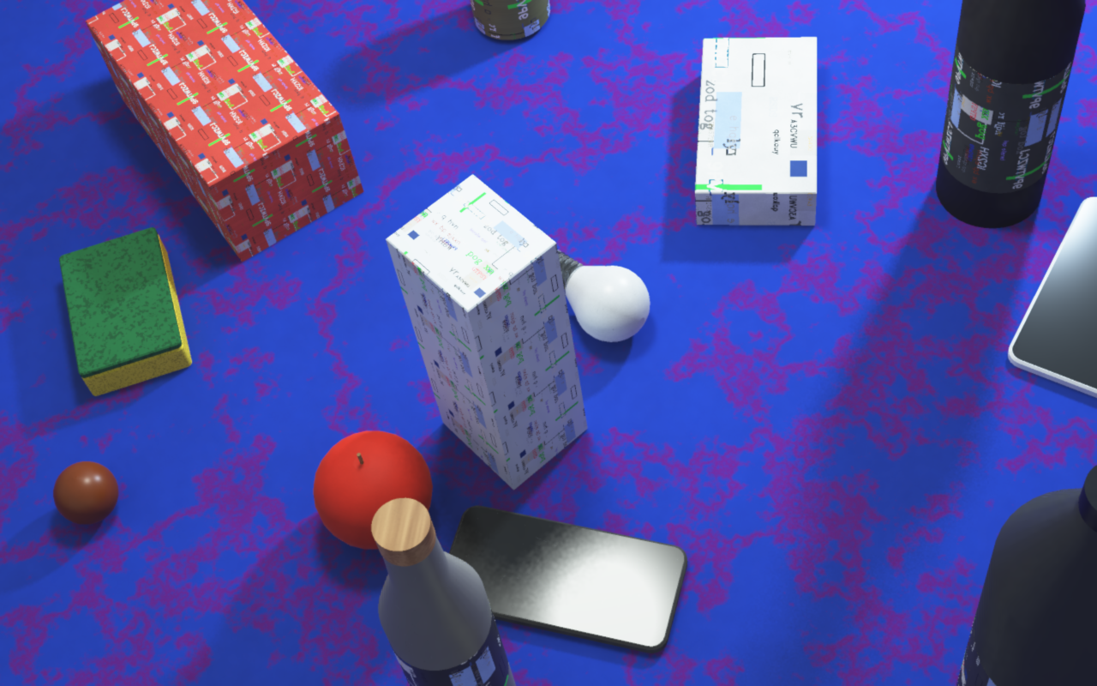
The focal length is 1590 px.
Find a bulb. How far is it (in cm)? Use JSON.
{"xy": [605, 298], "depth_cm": 108.5}
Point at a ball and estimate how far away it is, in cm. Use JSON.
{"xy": [86, 492], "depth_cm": 105.5}
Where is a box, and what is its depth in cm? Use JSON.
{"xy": [230, 115], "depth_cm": 116.4}
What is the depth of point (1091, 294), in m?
1.094
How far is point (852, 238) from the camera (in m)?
1.153
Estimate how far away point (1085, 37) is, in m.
1.237
